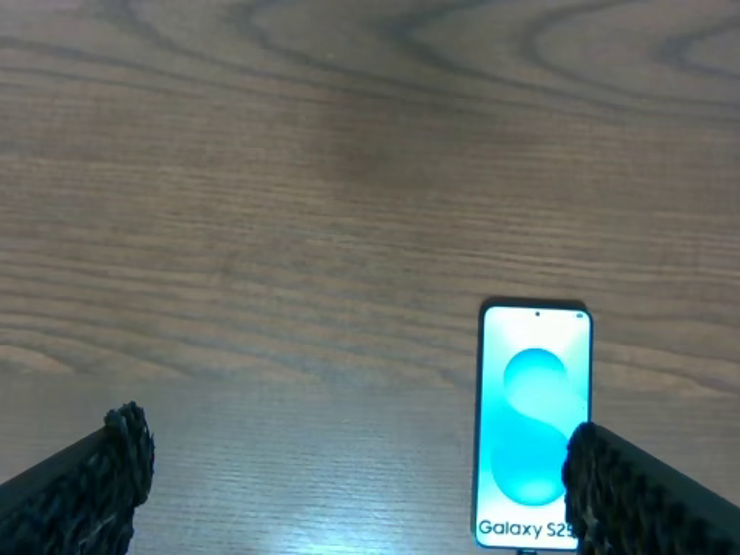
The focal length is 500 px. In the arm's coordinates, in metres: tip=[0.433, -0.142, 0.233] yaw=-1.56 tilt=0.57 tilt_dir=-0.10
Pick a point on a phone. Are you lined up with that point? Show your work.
Phone: pixel (534, 330)
Going straight down, the gripper lands at: (332, 370)
Offset right in the image ≈ 0.133 m
Offset up in the image ≈ 0.027 m
Image right, in the arm's axes = (cos(yaw), sin(yaw)) = (cos(-1.56), sin(-1.56)) = (0.011, -1.000)
Image up, in the arm's axes = (-sin(yaw), cos(yaw)) = (1.000, 0.011)
Move = offset right * image right + offset up * image up = 0.133 * (0.011, -1.000) + 0.027 * (1.000, 0.011) = (0.028, -0.133) m
New position = tip + move = (0.433, -0.142) + (0.028, -0.133) = (0.461, -0.275) m
Length of the move = sqrt(0.028^2 + (-0.133)^2) = 0.136 m
Lined up (within 0.02 m)? 0.136 >= 0.02, so no
